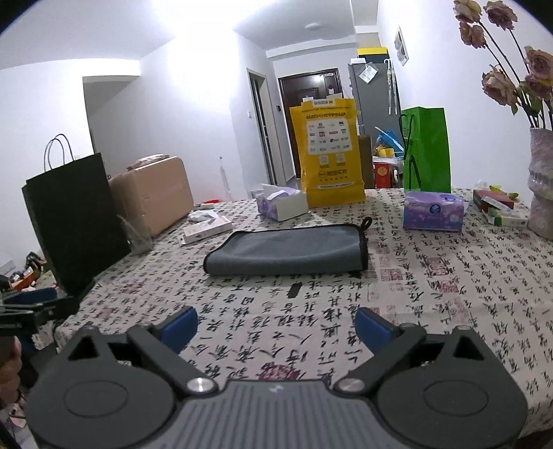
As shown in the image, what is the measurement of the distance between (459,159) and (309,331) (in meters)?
1.386

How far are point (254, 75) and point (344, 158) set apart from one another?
144.66 inches

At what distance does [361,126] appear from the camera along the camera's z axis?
9.110 feet

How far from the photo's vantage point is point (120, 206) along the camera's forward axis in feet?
2.224

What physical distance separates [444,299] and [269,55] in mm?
5063

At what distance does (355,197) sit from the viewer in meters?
0.707

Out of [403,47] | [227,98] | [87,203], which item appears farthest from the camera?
[227,98]

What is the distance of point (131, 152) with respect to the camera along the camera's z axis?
10.593ft

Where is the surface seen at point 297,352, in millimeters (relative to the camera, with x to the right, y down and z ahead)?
(22, 116, 271)

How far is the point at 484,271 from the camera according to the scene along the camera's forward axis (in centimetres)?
30.9

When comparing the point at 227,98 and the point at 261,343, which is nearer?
the point at 261,343

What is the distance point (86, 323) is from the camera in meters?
0.379

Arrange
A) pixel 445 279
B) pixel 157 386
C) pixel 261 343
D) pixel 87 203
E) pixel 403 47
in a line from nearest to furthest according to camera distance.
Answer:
pixel 157 386 → pixel 261 343 → pixel 445 279 → pixel 87 203 → pixel 403 47

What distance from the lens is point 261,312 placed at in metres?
0.349

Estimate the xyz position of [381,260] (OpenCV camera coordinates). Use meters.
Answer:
(0.174, 0.020, 0.410)

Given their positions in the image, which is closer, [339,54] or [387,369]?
[387,369]

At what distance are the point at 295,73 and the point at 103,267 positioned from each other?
485.1 centimetres

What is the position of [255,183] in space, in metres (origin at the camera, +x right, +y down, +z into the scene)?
(-0.297, -0.874, 3.380)

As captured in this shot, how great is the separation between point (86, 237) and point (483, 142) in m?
1.464

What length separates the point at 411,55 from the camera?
141.6 centimetres

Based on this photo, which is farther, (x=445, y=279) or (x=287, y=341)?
(x=445, y=279)

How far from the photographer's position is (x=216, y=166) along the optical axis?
3025 millimetres

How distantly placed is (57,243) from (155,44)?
3471mm
